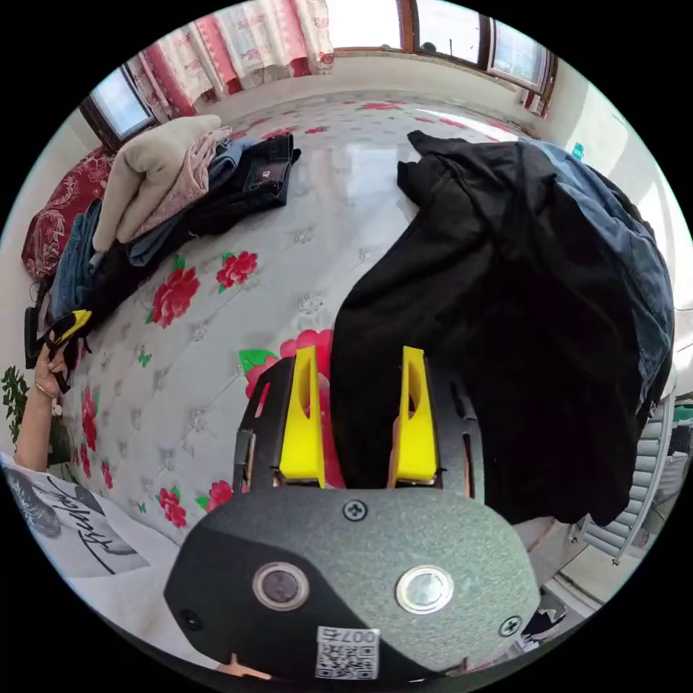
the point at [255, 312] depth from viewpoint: 24.9cm.
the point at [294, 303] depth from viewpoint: 24.7cm.
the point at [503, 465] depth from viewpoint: 17.4cm.
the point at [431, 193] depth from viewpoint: 23.3cm.
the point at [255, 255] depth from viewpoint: 27.6cm.
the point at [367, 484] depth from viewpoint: 18.5cm.
